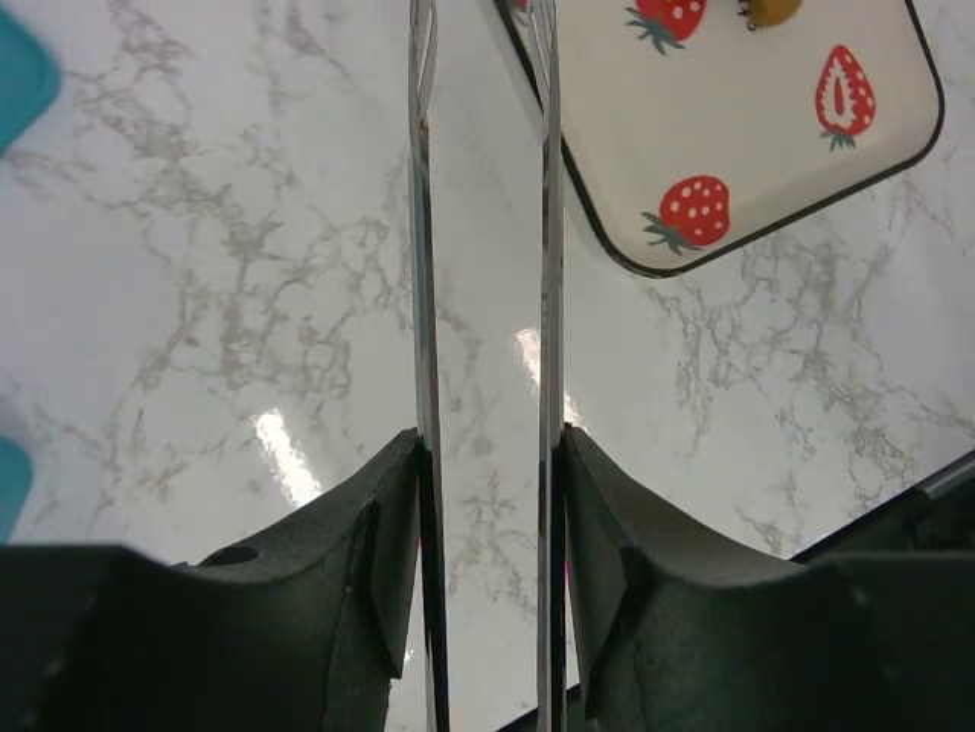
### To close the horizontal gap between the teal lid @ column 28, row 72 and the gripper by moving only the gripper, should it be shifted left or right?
Left.

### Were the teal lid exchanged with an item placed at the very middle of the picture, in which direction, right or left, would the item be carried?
Left.

